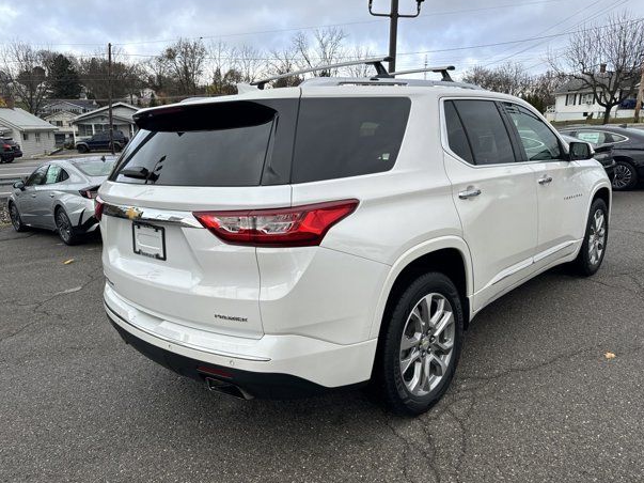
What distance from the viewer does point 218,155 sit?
2.32 m

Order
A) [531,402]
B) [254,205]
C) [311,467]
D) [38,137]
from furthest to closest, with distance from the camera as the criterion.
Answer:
[38,137]
[531,402]
[311,467]
[254,205]

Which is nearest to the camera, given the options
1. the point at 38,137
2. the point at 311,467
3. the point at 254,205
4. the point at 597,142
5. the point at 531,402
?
the point at 254,205

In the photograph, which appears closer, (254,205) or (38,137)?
(254,205)

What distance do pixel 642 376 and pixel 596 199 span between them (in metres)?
2.33

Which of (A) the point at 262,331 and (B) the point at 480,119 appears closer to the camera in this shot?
(A) the point at 262,331

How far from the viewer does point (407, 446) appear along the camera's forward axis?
256 cm

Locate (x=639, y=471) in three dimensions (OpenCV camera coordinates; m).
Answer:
(1.51, 1.10, 2.29)

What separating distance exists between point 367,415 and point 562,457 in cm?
104

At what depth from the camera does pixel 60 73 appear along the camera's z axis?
7974cm

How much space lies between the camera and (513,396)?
2.97 m

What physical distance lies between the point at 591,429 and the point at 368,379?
1.30 meters

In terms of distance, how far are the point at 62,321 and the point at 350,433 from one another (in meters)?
3.24

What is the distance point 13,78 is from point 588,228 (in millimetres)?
80687

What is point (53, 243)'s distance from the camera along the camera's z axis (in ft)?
27.6

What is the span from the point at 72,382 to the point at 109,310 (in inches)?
33.7

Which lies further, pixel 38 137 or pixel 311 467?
pixel 38 137

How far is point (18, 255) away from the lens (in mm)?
7528

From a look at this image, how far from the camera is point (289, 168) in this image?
2.14 meters

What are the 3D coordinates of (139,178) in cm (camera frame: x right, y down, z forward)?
(-99, -34, 263)

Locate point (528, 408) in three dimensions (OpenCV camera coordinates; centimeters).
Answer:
(121, 98, 284)

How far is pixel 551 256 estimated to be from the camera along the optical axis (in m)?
4.08

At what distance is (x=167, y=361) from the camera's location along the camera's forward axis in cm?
245
